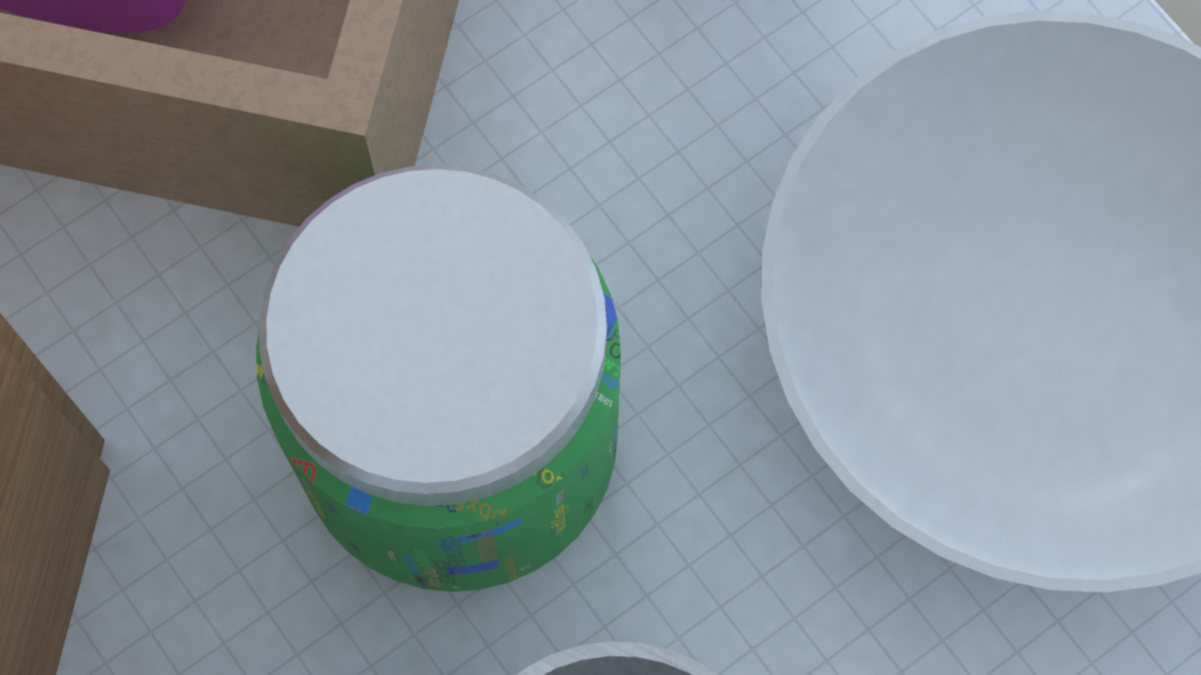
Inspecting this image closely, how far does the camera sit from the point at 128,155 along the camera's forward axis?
0.56m

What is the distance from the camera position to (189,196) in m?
0.58

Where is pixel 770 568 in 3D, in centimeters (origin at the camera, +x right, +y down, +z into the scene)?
(4.5, 6.0, 55.2)

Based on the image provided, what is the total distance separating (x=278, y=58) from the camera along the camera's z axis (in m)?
0.59

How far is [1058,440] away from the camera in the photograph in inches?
21.99

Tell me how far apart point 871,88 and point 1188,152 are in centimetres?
9.0

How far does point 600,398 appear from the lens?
48.2 centimetres

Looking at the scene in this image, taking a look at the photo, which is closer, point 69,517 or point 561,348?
point 561,348

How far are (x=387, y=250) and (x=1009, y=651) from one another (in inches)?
7.73

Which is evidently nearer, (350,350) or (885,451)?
(350,350)

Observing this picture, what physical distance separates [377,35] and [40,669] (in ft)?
0.59

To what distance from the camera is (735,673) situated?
0.54 metres

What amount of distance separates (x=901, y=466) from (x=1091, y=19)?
0.13 metres

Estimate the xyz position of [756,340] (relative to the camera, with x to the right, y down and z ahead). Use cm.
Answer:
(4.2, 0.1, 57.1)

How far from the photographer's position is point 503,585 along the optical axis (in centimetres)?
55.0

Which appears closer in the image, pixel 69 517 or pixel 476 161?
pixel 69 517

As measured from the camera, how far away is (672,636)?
546mm
